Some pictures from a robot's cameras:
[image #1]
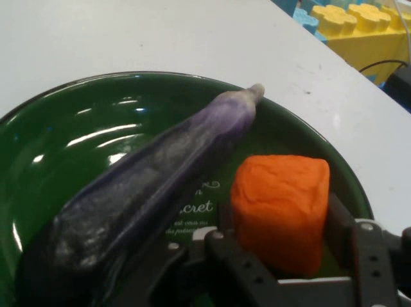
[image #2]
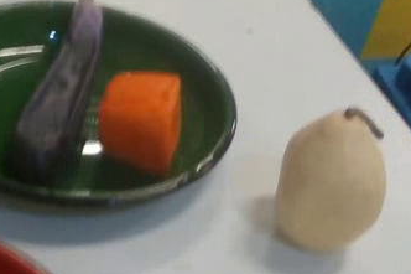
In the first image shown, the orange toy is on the right.
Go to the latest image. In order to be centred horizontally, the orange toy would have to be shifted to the right.
